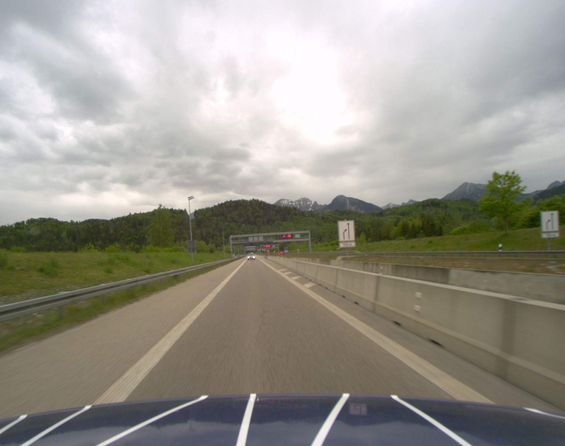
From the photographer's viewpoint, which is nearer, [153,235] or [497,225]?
[497,225]

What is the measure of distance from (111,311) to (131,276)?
1178cm

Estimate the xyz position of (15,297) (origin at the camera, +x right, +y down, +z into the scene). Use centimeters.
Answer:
(-1000, 273, 898)

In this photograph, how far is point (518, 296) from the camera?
285 inches

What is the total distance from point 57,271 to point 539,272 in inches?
784

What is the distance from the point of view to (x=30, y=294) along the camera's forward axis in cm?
963

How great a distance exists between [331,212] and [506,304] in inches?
591

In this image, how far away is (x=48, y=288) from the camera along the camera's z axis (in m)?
10.8

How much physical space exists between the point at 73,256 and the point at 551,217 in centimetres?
3614

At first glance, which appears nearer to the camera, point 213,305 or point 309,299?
point 213,305

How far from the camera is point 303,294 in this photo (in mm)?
10700

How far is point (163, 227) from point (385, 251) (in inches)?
1747

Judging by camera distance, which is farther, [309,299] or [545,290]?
[309,299]

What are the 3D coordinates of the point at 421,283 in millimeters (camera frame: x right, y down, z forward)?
(5225, 2356, 10941)

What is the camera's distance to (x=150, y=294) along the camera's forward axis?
11.1 meters

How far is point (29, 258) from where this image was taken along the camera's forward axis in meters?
14.1

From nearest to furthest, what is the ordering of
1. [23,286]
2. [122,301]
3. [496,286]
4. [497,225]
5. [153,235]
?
[496,286] < [122,301] < [23,286] < [497,225] < [153,235]

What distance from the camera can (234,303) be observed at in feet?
29.5

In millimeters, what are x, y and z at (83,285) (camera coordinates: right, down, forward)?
(-10402, 3210, 13010)

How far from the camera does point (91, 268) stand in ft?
55.9

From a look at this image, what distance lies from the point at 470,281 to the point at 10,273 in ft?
59.0

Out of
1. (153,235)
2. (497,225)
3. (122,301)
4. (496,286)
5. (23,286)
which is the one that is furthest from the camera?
(153,235)

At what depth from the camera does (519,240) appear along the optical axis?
30.1 meters
